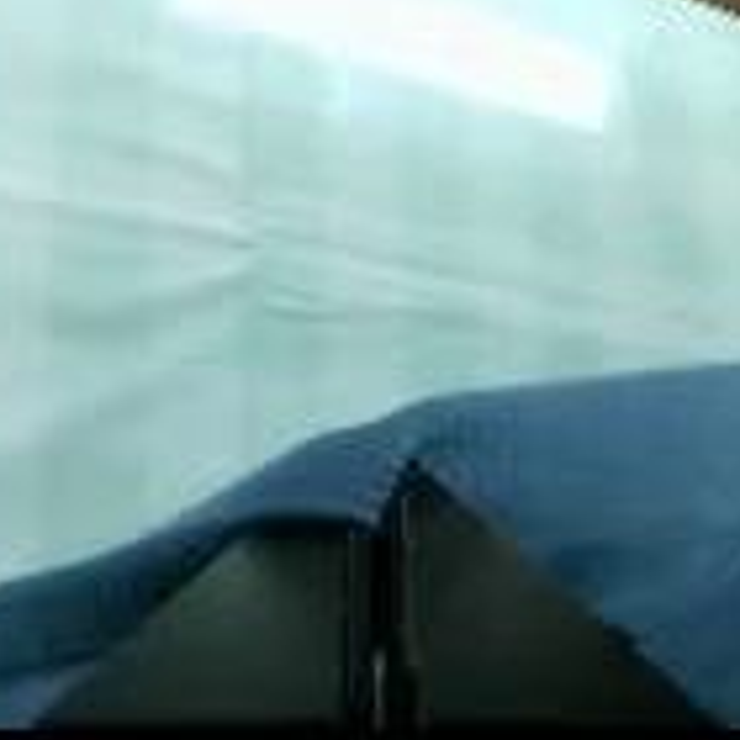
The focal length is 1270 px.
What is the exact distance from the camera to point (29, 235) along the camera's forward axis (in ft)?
1.522

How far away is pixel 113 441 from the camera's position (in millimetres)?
460

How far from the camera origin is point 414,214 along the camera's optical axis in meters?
0.566

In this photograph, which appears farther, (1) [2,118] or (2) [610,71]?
(2) [610,71]

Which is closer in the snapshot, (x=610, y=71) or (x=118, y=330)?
(x=118, y=330)

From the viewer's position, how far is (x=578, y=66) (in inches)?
25.64

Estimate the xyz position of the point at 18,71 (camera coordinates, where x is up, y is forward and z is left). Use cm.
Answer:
(11.3, 47.9, 13.3)

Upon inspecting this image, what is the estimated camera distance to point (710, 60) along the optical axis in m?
0.714

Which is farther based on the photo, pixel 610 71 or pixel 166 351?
pixel 610 71

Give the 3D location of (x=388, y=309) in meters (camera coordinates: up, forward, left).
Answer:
(0.026, 0.543, -0.008)

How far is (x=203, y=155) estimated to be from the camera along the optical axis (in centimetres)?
51.3

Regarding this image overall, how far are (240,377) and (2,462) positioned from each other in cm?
10.0

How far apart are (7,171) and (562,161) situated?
0.924 ft

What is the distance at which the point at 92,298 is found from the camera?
47.1 cm

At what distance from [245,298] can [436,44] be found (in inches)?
6.97

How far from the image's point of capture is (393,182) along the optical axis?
56.4cm

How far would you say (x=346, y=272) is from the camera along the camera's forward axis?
1.762 feet

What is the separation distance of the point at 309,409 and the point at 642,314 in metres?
0.205

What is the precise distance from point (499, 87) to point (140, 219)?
0.213 meters

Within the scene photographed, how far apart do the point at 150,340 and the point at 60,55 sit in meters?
0.118

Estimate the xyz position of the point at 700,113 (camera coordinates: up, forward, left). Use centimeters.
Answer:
(14.2, 69.5, -18.3)
